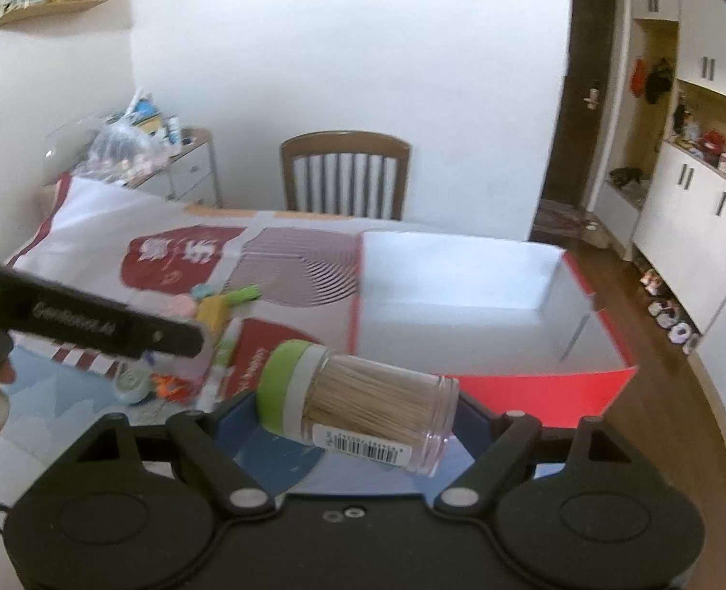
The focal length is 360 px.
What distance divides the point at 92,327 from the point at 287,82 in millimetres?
1271

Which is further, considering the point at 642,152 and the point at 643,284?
the point at 642,152

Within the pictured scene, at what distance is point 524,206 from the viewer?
1.294 metres

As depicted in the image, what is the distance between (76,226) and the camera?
690 mm

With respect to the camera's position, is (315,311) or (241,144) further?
(241,144)

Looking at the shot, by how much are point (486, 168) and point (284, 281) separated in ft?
3.334

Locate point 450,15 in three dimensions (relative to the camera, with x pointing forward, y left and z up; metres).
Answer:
(0.894, -0.295, 0.932)

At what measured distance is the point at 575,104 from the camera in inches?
87.26

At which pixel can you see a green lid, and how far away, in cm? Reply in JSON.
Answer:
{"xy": [280, 387], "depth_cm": 11.8}

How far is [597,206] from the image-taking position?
252.2 cm

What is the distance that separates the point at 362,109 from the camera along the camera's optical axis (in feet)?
3.740

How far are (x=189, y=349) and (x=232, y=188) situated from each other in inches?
54.55

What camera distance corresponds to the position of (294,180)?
4.097 ft

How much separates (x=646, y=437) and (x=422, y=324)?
4.649 ft

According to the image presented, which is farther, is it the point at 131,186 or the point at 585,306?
the point at 131,186

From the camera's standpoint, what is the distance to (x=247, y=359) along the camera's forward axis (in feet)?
1.308

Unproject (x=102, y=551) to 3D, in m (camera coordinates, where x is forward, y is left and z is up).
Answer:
(0.032, 0.039, -0.038)

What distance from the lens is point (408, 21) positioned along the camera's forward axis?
92.7 cm
